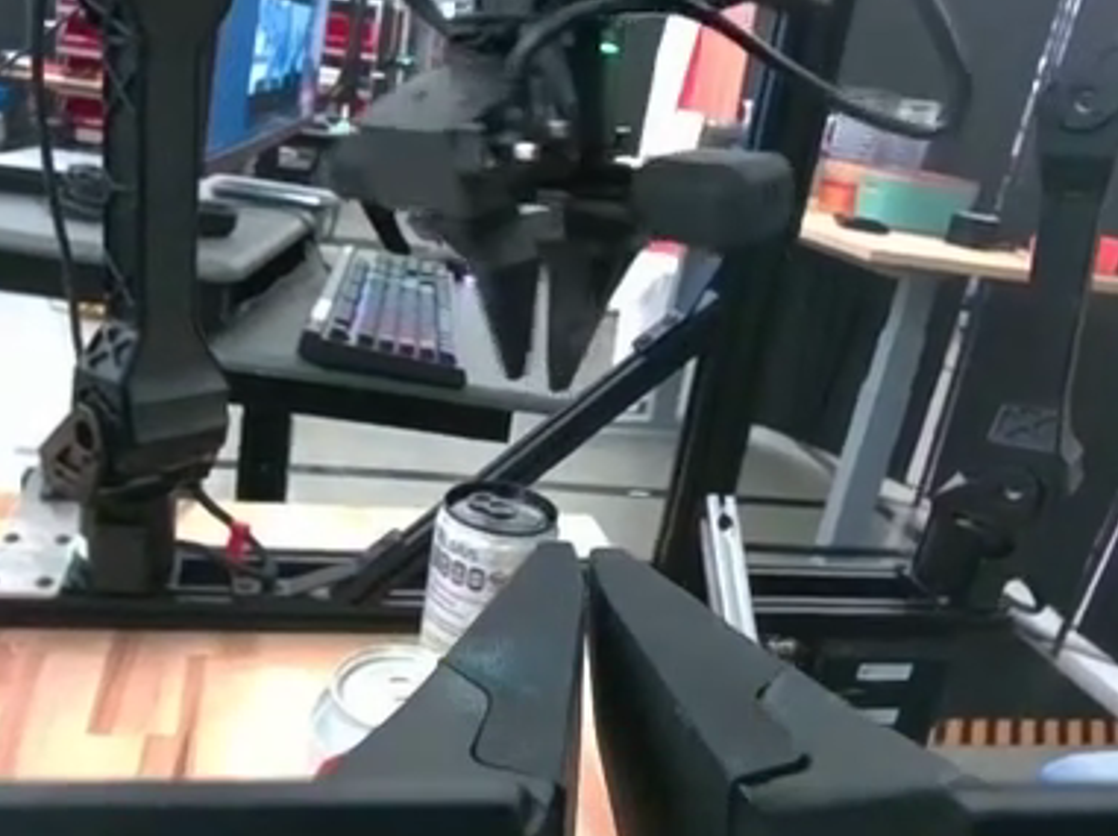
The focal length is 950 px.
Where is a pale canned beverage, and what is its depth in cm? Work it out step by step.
Pixel: (382, 673)
Opposite edges: (312, 743), (412, 643)
Apparent size = √((412 − 312)² + (743 − 643)²) = 141 px
Physical size ≈ 5.6 cm
Depth = focal length × physical size ÷ apparent size = 950 × 5.6 ÷ 141 = 37.7 cm
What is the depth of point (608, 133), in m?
0.348
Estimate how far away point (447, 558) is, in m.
0.431
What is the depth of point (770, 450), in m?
3.450
